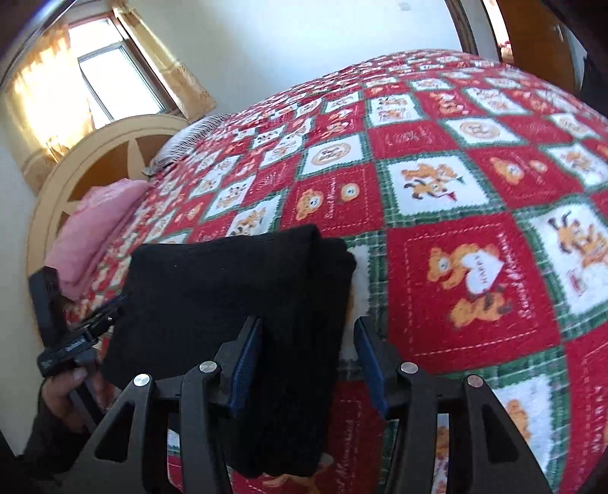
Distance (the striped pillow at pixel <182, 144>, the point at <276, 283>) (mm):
1348
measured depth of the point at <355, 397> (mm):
103
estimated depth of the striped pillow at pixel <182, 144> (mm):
1073
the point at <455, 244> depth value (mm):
123
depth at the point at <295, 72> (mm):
1652
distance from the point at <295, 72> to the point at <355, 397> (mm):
2403
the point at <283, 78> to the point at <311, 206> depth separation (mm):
1495
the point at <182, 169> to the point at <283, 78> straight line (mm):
1749
